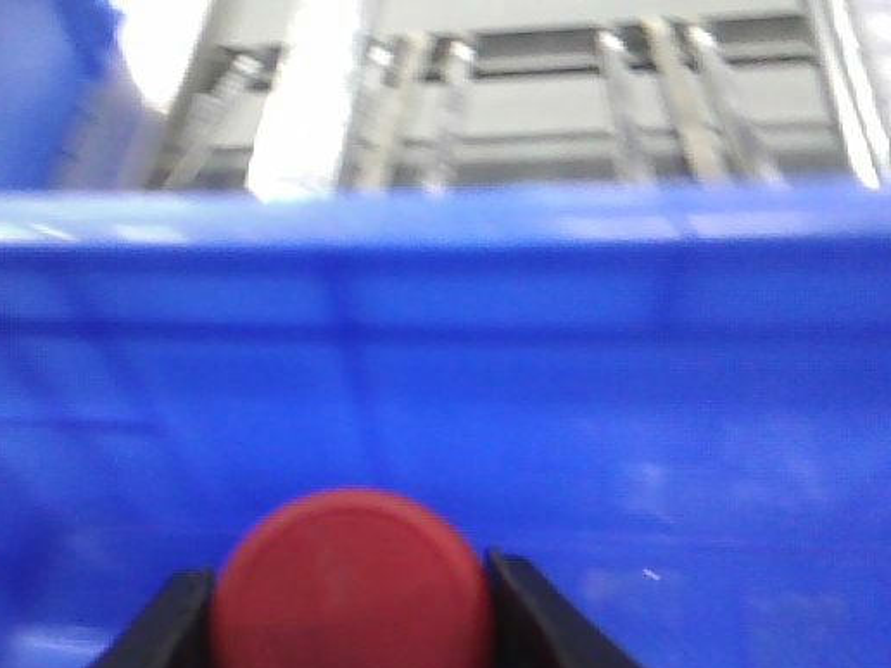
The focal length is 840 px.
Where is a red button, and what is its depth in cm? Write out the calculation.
Location: (351, 608)
Endpoints: (211, 636), (491, 636)
Span in pixels = 491 - 211 = 280 px
Actual span ≈ 3.4 cm
Distance = focal length * actual span / span in pixels = 840 * 3.4 / 280 = 10.2 cm
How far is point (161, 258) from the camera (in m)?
0.194
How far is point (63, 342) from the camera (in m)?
0.225
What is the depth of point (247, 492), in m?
0.279
